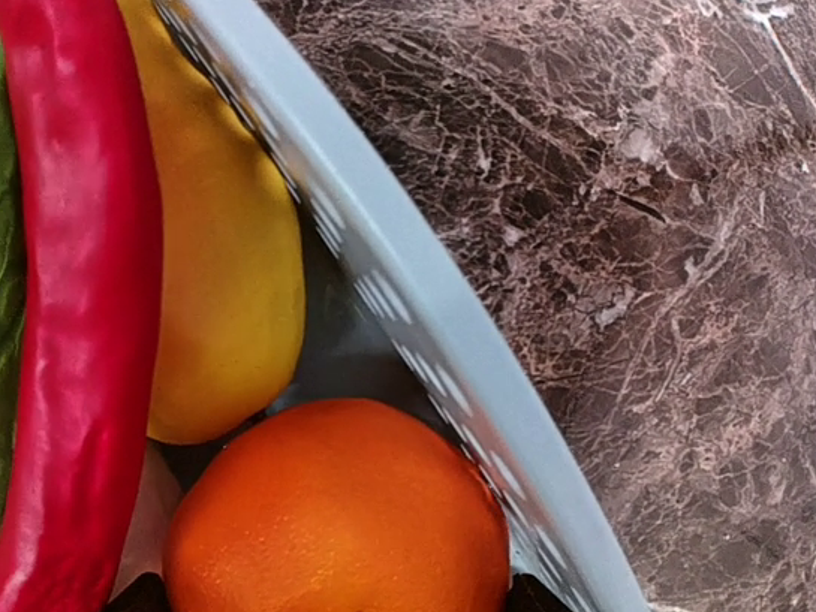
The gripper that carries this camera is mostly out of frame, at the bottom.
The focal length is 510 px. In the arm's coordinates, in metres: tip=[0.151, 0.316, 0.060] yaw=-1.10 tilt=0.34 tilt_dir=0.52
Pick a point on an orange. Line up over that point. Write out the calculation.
Orange: pixel (343, 560)
Going straight down, the gripper lands at: (338, 606)
Error right in the picture ~ 0.001 m
Error up in the picture ~ 0.019 m
Picture right, in the arm's axes = (cos(yaw), sin(yaw)) = (cos(-1.10), sin(-1.10)) = (0.454, -0.891)
Picture up, in the arm's axes = (-sin(yaw), cos(yaw)) = (0.891, 0.454)
Move = error right * picture right + error up * picture up = 0.001 * (0.454, -0.891) + 0.019 * (0.891, 0.454) = (0.017, 0.008) m
Goal = tip + move = (0.151, 0.316) + (0.017, 0.008) = (0.168, 0.324) m
Length of the move = sqrt(0.017**2 + 0.008**2) = 0.019 m
Already lined up (within 0.02 m)? 0.019 < 0.02, so yes
